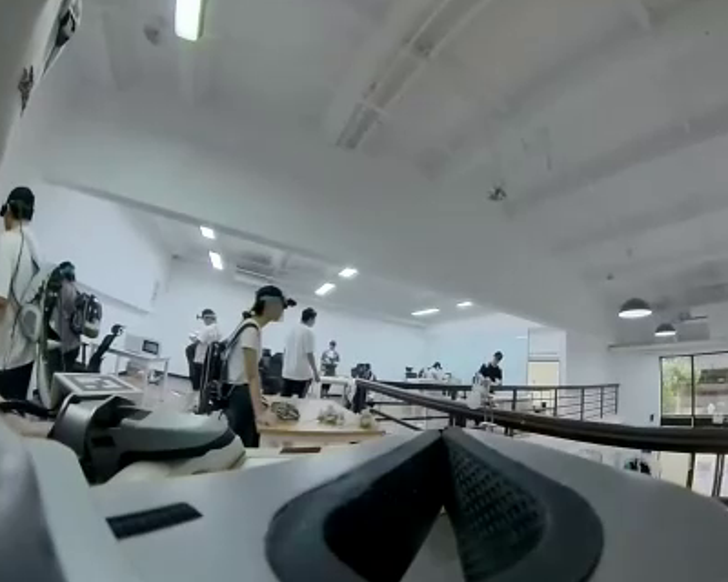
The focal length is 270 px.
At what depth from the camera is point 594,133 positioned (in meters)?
2.03

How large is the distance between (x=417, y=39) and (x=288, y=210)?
6.362 ft

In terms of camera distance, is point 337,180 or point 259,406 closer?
point 259,406

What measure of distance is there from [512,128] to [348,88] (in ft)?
5.57

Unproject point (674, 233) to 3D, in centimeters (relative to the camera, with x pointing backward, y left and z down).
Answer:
(-249.8, -478.6, -97.0)

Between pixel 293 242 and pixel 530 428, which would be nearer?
pixel 530 428

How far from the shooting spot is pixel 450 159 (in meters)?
3.04

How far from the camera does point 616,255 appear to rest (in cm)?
355.9

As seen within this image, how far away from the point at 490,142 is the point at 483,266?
174.9 centimetres

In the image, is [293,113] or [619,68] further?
[293,113]

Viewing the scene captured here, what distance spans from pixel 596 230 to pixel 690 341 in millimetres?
4511

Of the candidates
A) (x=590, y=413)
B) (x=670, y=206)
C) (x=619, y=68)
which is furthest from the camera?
(x=590, y=413)

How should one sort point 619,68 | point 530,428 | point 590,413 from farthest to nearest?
point 590,413
point 619,68
point 530,428

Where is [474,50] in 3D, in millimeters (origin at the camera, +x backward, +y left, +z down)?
(-1742, -785, -2070)

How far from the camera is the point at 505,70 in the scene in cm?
181.0

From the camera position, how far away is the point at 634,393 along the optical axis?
15.065ft

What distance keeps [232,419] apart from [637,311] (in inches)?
190.65

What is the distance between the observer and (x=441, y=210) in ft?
11.29

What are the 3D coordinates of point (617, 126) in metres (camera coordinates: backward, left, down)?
(-1.814, -2.548, -1.831)

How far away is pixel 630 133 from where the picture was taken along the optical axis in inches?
70.62

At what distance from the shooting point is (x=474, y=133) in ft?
8.46

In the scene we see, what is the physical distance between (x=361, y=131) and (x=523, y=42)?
1.76m

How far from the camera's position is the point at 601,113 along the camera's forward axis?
1796 mm
